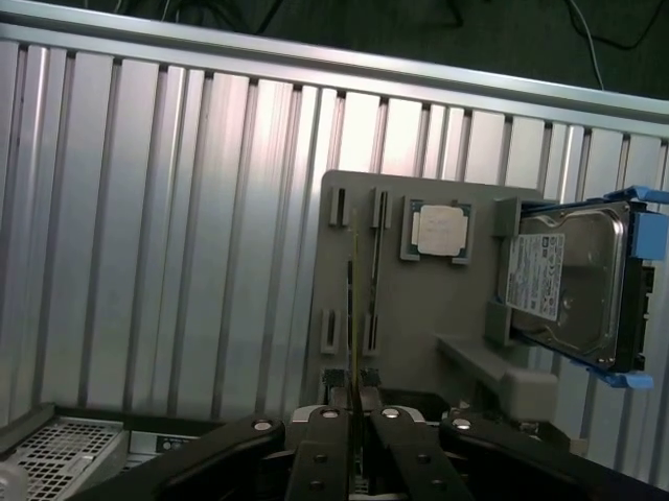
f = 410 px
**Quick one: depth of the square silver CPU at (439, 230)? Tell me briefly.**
The square silver CPU at (439, 230) is at a depth of 35.9 cm.

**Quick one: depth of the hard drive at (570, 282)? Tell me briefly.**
The hard drive at (570, 282) is at a depth of 27.1 cm.

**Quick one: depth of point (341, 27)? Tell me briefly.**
Point (341, 27) is at a depth of 118.6 cm.

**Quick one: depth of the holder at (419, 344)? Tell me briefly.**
The holder at (419, 344) is at a depth of 37.2 cm.

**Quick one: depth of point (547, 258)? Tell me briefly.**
Point (547, 258) is at a depth of 29.9 cm.

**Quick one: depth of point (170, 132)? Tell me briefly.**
Point (170, 132) is at a depth of 36.4 cm.

